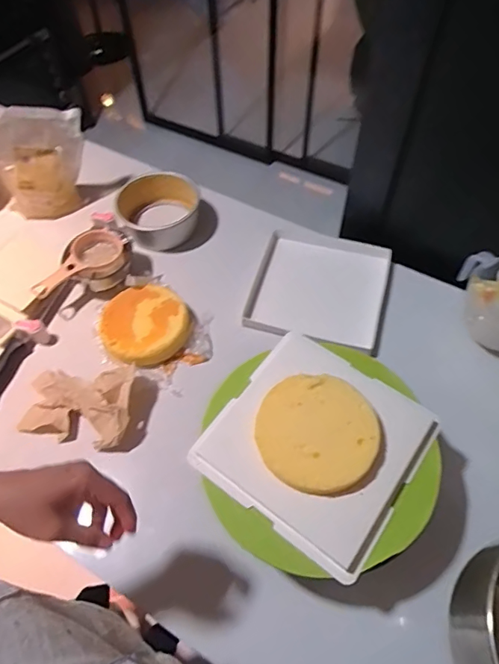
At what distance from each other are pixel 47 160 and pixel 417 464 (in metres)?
0.84

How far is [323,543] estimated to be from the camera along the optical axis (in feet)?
1.67

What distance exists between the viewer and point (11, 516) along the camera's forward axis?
0.39 m

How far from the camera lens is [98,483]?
0.42 meters

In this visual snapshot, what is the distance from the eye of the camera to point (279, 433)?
0.55 m

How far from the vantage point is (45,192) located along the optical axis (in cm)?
92.5

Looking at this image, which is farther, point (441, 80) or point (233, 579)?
point (441, 80)

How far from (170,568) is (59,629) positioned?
13.81 inches

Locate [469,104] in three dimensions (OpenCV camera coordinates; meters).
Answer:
(0.331, -0.342, 0.689)

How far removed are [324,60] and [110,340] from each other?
2436mm

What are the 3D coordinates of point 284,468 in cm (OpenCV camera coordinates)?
(4.0, 15.8, 53.0)

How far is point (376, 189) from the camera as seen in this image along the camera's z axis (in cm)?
81.3

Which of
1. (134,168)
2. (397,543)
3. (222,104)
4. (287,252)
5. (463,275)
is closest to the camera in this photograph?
(397,543)

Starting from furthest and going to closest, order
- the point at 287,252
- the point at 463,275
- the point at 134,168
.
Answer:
the point at 134,168 > the point at 287,252 > the point at 463,275

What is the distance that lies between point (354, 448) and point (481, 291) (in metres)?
0.36

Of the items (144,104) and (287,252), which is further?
(144,104)

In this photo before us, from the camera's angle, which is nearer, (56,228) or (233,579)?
(233,579)

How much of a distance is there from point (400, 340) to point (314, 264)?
23.1 cm

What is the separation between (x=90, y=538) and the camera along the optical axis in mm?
409

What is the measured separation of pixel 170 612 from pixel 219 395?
0.909 feet

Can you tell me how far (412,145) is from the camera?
737 mm

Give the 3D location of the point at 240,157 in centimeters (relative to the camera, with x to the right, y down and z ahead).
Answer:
(-4.8, -96.6, 253.9)

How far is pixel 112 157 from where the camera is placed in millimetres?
1097
